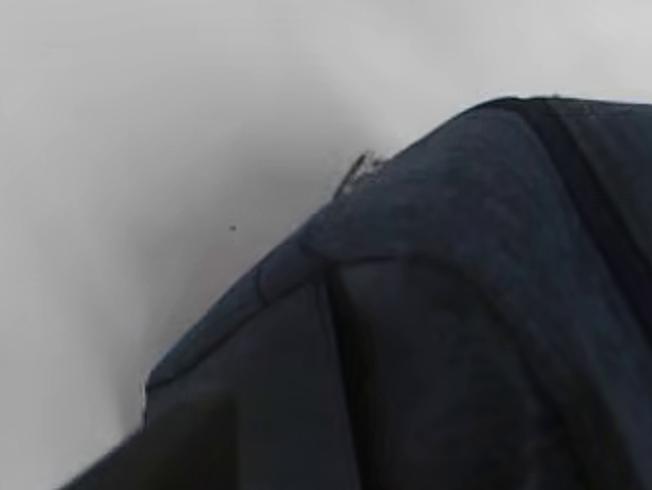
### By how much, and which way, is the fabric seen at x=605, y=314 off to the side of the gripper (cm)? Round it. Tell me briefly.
It's 2 centimetres right.

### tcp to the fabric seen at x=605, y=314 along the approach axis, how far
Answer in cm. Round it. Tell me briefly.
About 3 centimetres.

